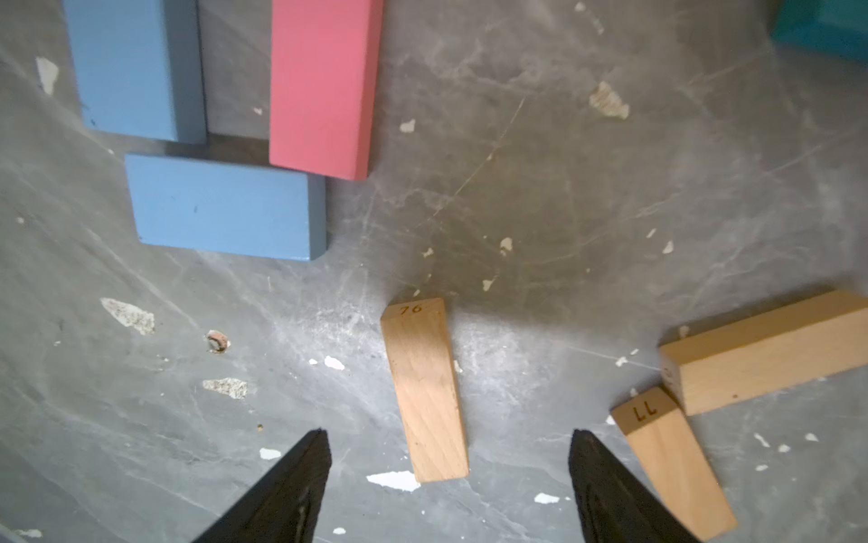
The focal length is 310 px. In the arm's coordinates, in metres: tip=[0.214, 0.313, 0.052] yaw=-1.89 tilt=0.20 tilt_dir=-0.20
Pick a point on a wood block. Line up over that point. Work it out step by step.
Wood block: at (414, 321)
Going straight down, the gripper lands at: (446, 387)
Error right in the image: about -0.013 m
Error up in the image: about 0.026 m
Image right, in the arm's axes = (cos(yaw), sin(yaw)) = (cos(-1.89), sin(-1.89)) = (-0.314, -0.949)
Image up, in the arm's axes = (-sin(yaw), cos(yaw)) = (0.949, -0.314)
Move = error right * image right + error up * image up = -0.013 * (-0.314, -0.949) + 0.026 * (0.949, -0.314) = (0.029, 0.004) m
Goal = tip + move = (0.214, 0.313) + (0.029, 0.004) = (0.243, 0.317) m
Distance to move = sqrt(0.029^2 + 0.004^2) = 0.029 m
Already lined up (within 0.02 m)? 0.029 >= 0.02, so no
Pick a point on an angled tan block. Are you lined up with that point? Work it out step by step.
Angled tan block: at (803, 342)
Going straight down, the gripper lands at: (446, 387)
Error right in the image: about 0.138 m
Error up in the image: about 0.020 m
Image right, in the arm's axes = (cos(yaw), sin(yaw)) = (cos(-1.89), sin(-1.89)) = (-0.314, -0.949)
Image up, in the arm's axes = (-sin(yaw), cos(yaw)) = (0.949, -0.314)
Move = error right * image right + error up * image up = 0.138 * (-0.314, -0.949) + 0.020 * (0.949, -0.314) = (-0.024, -0.137) m
Goal = tip + move = (0.214, 0.313) + (-0.024, -0.137) = (0.190, 0.176) m
Distance to move = sqrt((-0.024)^2 + (-0.137)^2) = 0.139 m
Lined up (within 0.02 m)? 0.139 >= 0.02, so no
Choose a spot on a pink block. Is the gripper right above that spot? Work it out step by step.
Pink block: at (323, 32)
Going straight down, the gripper lands at: (446, 387)
Error right in the image: about -0.039 m
Error up in the image: about 0.115 m
Image right, in the arm's axes = (cos(yaw), sin(yaw)) = (cos(-1.89), sin(-1.89)) = (-0.314, -0.949)
Image up, in the arm's axes = (-sin(yaw), cos(yaw)) = (0.949, -0.314)
Move = error right * image right + error up * image up = -0.039 * (-0.314, -0.949) + 0.115 * (0.949, -0.314) = (0.121, 0.001) m
Goal = tip + move = (0.214, 0.313) + (0.121, 0.001) = (0.335, 0.314) m
Distance to move = sqrt(0.121^2 + 0.001^2) = 0.121 m
Lined up (within 0.02 m)? 0.121 >= 0.02, so no
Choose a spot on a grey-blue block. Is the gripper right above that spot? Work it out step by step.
Grey-blue block: at (134, 42)
Going straight down, the gripper lands at: (446, 387)
Error right in the image: about -0.095 m
Error up in the image: about 0.111 m
Image right, in the arm's axes = (cos(yaw), sin(yaw)) = (cos(-1.89), sin(-1.89)) = (-0.314, -0.949)
Image up, in the arm's axes = (-sin(yaw), cos(yaw)) = (0.949, -0.314)
Move = error right * image right + error up * image up = -0.095 * (-0.314, -0.949) + 0.111 * (0.949, -0.314) = (0.135, 0.055) m
Goal = tip + move = (0.214, 0.313) + (0.135, 0.055) = (0.349, 0.368) m
Distance to move = sqrt(0.135^2 + 0.055^2) = 0.146 m
Lined up (within 0.02 m)? 0.146 >= 0.02, so no
